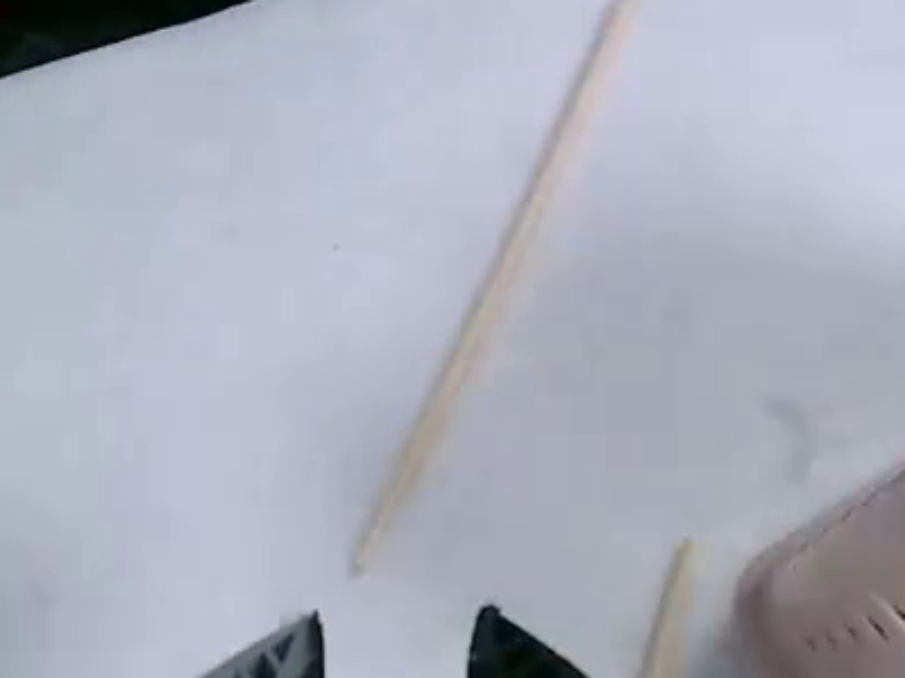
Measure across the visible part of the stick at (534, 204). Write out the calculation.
Physical size ~ 19.2 cm
Endpoints: (362, 569), (630, 1)
Apparent size = sqrt((630 - 362)**2 + (569 - 1)**2) = 628 px
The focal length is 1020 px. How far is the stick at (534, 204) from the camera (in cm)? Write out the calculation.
Distance = focal length * physical size / apparent size = 1020 * 19.2 / 628 = 31.2 cm
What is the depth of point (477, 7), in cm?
32.2
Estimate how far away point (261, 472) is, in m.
0.296
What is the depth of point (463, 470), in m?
0.289
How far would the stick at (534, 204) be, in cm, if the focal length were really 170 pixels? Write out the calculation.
Distance = focal length * physical size / apparent size = 170 * 19.2 / 628 = 5.2 cm
